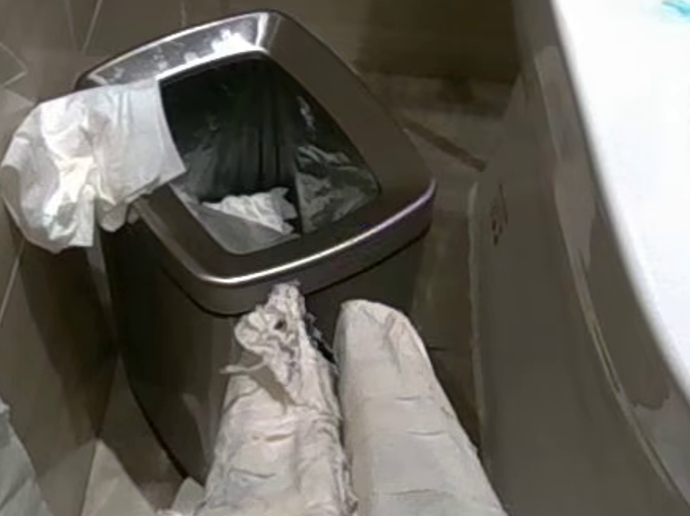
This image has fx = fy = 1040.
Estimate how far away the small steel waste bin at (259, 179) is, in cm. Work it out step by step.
Physical span ≈ 21.5 cm
Opposite edges: (112, 303), (367, 90)
Apparent span = √((367 - 112)² + (303 - 90)²) = 332 px
Distance = focal length × physical span / apparent span = 1040 × 21.5 / 332 = 67.3 cm
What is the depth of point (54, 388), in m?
0.73
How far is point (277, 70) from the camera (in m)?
0.70
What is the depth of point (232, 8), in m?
1.07
